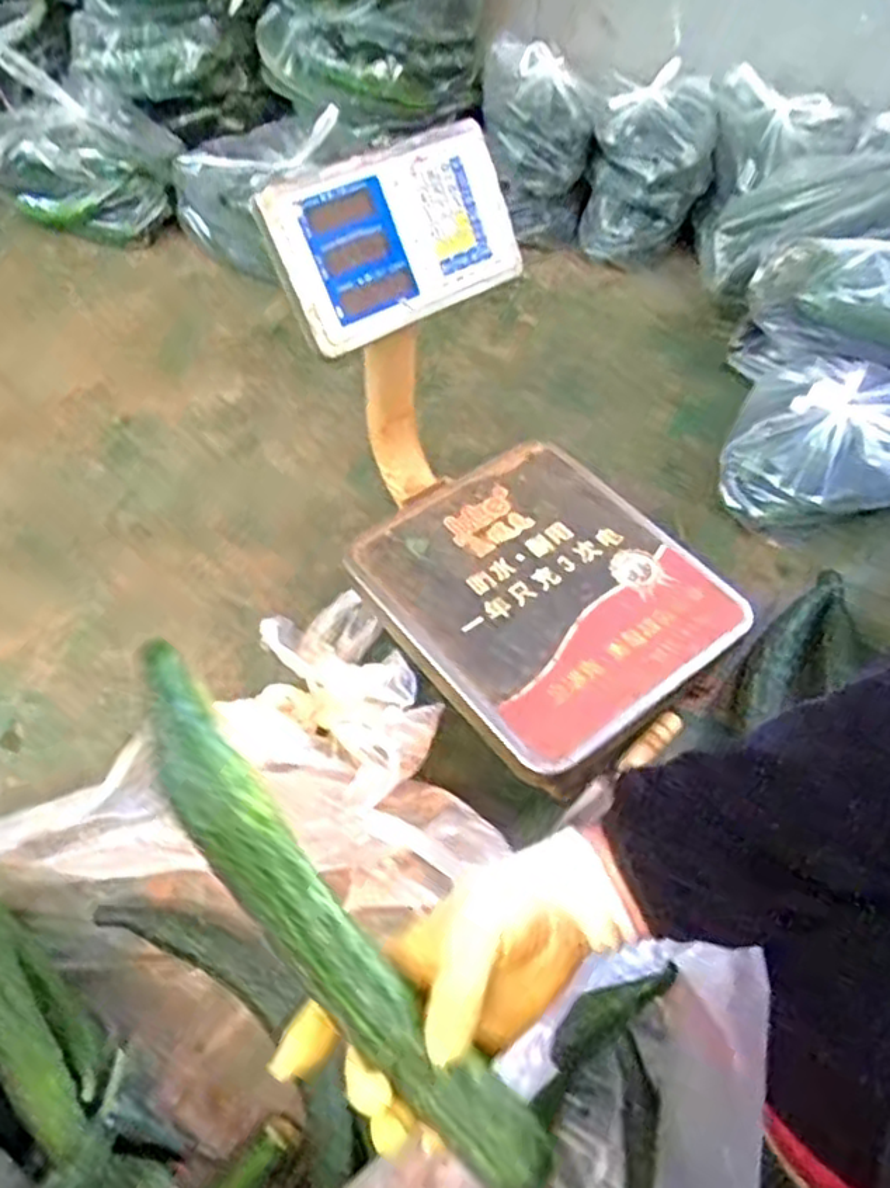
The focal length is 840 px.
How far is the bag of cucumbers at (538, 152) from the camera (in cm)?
126.5
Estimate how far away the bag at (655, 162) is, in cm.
125.4
